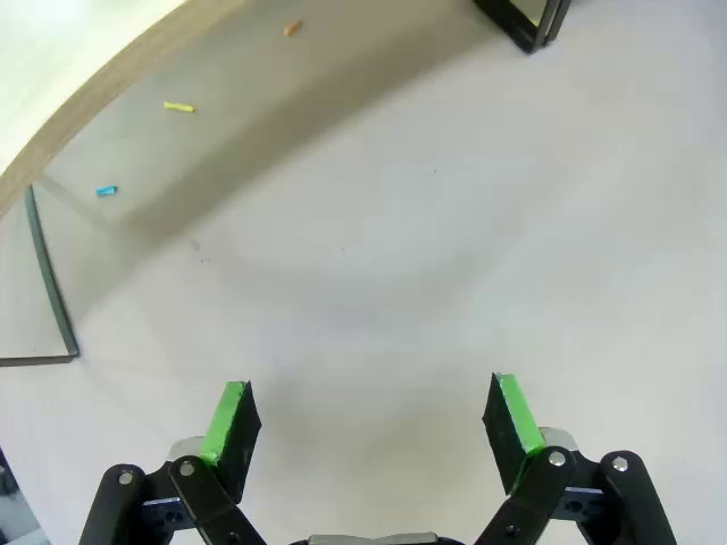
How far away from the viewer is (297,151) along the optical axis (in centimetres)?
25.1

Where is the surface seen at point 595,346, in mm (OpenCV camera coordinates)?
(139, 41, 220)

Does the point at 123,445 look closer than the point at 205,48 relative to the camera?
Yes

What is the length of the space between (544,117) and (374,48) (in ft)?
0.403

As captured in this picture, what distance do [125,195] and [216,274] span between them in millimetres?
102

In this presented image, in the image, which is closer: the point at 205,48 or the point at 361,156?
the point at 361,156

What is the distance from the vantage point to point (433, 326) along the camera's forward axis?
0.762 ft

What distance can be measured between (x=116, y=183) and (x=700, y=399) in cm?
44.8

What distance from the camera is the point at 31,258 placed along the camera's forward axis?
0.901 ft

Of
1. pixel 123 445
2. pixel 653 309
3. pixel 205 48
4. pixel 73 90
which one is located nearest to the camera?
pixel 73 90

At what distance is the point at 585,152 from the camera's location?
0.754 feet

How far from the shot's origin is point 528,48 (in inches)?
9.26

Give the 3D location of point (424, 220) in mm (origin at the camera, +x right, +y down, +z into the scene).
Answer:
(35, -34, 238)

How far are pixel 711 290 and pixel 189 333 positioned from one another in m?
0.354

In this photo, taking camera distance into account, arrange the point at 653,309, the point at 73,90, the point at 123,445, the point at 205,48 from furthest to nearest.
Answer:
the point at 205,48 > the point at 123,445 > the point at 653,309 > the point at 73,90

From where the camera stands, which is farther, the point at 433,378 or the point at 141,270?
the point at 141,270

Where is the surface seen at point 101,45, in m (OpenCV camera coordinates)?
(-0.079, -0.070, 0.092)

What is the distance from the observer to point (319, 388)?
23.7 cm

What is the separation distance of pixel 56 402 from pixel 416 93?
0.360 m

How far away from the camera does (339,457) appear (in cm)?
23.2

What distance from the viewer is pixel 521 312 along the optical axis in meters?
0.227

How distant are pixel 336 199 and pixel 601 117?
18.6 cm

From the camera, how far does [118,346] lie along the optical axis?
255 millimetres
